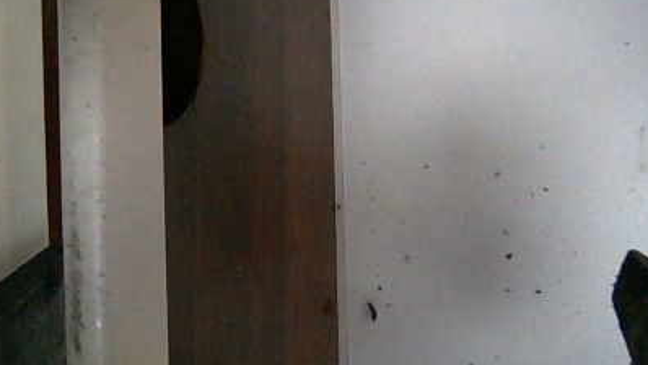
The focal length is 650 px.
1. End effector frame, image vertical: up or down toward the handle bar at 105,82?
up
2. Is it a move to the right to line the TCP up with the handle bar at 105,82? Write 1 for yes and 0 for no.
0
